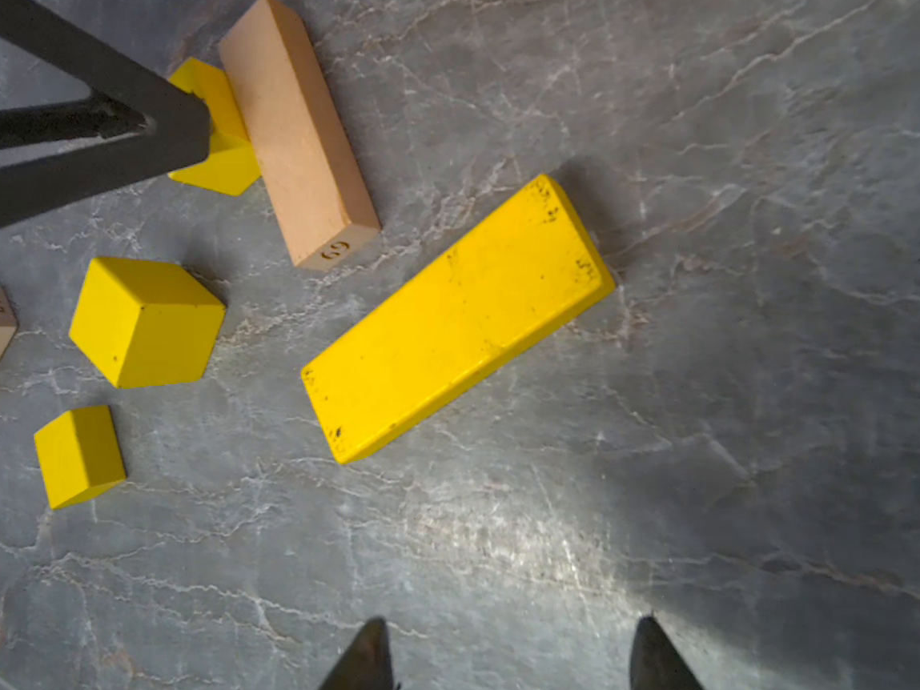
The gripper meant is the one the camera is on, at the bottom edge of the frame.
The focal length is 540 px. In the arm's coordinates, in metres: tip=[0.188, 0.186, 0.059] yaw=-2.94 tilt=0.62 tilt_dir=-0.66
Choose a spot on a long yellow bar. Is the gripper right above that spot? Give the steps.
Long yellow bar: pixel (457, 316)
Going straight down, the gripper lands at: (586, 558)
Error right in the image: about -0.030 m
Error up in the image: about 0.057 m
Image right, in the arm's axes = (cos(yaw), sin(yaw)) = (cos(-2.94), sin(-2.94)) = (-0.980, -0.200)
Image up, in the arm's axes = (-sin(yaw), cos(yaw)) = (0.200, -0.980)
Move = error right * image right + error up * image up = -0.030 * (-0.980, -0.200) + 0.057 * (0.200, -0.980) = (0.041, -0.050) m
Target = tip + move = (0.188, 0.186) + (0.041, -0.050) = (0.229, 0.136) m
Distance to move = sqrt(0.041^2 + (-0.050)^2) = 0.065 m
Lined up (within 0.02 m)? 0.065 >= 0.02, so no
